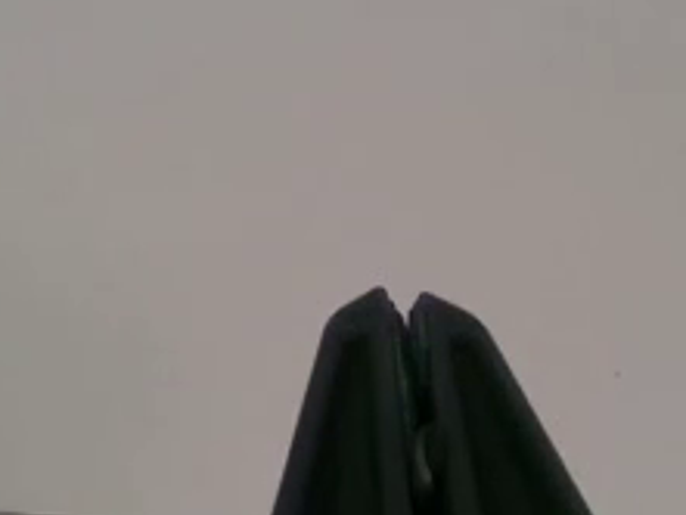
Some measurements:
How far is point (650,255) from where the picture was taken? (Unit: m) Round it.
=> 0.37 m
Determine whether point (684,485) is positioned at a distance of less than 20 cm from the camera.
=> no
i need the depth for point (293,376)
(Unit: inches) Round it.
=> 13 in
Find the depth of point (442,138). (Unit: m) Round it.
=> 0.41 m
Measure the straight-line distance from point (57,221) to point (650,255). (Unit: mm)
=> 219 mm
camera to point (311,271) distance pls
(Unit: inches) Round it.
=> 14 in
